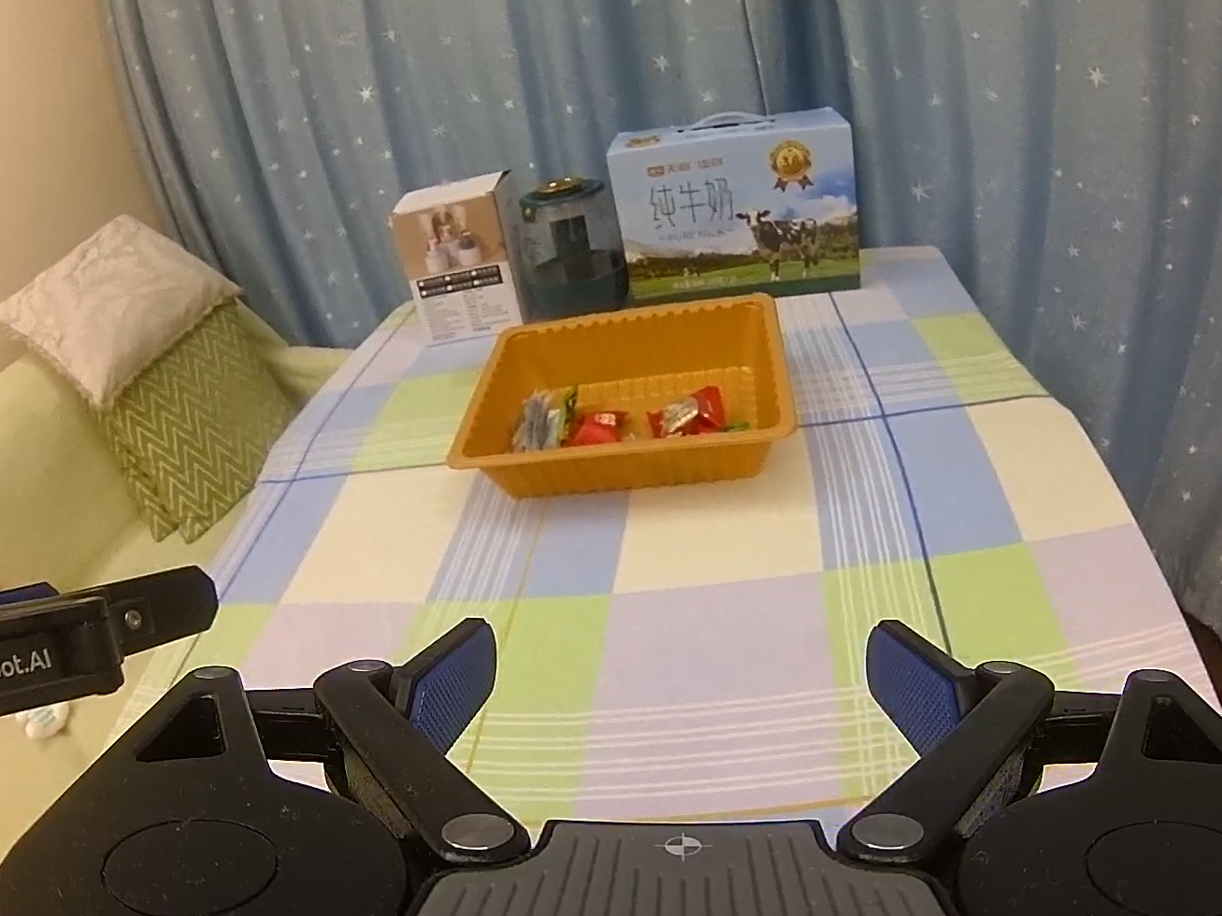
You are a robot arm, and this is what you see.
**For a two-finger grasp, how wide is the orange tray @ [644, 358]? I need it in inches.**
10.8 in

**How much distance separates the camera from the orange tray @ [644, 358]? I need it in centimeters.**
69.1 cm

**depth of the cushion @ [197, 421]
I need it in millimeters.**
1174 mm

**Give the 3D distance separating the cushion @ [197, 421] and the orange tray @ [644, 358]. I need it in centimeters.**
106.2 cm

